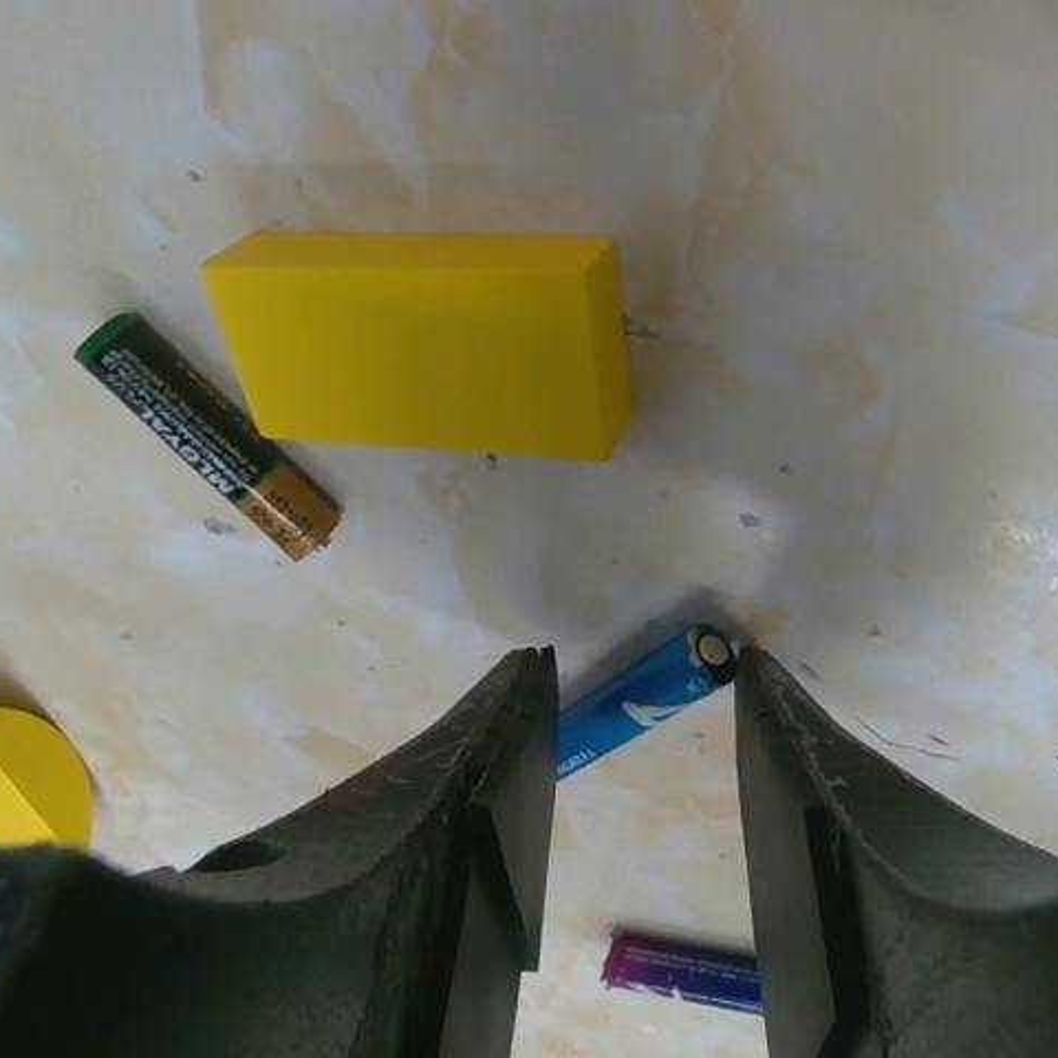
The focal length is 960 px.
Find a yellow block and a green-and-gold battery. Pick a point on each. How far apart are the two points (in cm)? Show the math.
Yellow block: at (415, 340), depth ≈ 11.3 cm
Green-and-gold battery: at (131, 358), depth ≈ 13.3 cm
Difference in the image plane ≈ 4.5 cm
Depth difference = 13.3 - 11.3 = 2.0 cm
Distance = √(difference in the image plane² + depth difference²) = √(4.5² + 2.0²) = 4.9 cm
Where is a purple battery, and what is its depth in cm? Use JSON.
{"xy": [662, 968], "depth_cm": 19.9}
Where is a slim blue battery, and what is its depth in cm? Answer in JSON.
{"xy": [688, 666], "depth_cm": 14.8}
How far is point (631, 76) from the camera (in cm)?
10.2
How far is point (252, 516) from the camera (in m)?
0.143
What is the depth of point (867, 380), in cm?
11.6
